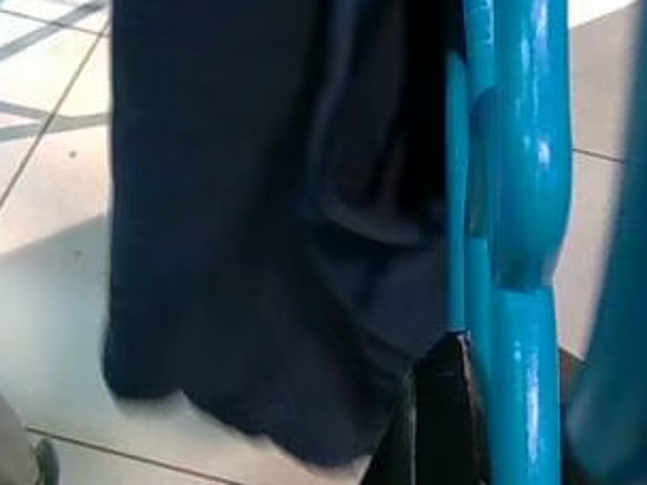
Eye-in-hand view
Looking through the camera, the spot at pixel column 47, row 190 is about 111 cm away.
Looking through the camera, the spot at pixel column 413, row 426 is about 8 cm away.
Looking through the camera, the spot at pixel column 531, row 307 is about 7 cm away.
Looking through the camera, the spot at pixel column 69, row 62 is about 122 cm away.
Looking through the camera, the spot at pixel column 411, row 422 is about 8 cm away.
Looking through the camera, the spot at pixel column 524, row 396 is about 7 cm away.
